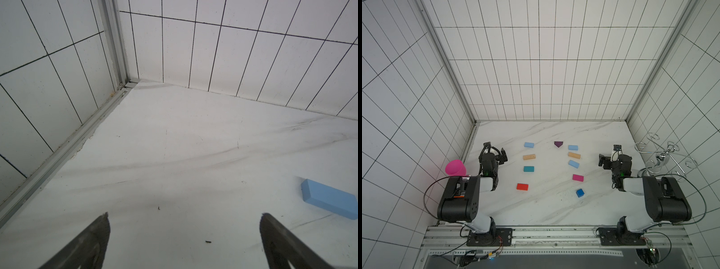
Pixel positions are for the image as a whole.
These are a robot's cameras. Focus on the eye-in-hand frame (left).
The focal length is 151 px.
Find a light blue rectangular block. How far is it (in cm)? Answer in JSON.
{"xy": [330, 201], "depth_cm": 19.7}
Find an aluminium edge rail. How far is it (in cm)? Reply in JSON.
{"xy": [51, 167], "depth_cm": 26.3}
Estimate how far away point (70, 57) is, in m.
0.292
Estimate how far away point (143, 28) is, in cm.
37.0
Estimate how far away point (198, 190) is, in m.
0.207
